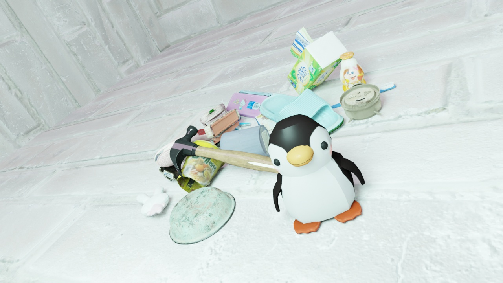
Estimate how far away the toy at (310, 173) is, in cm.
61.5
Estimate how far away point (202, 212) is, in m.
0.751
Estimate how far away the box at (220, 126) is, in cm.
101.1
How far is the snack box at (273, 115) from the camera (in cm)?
102.8
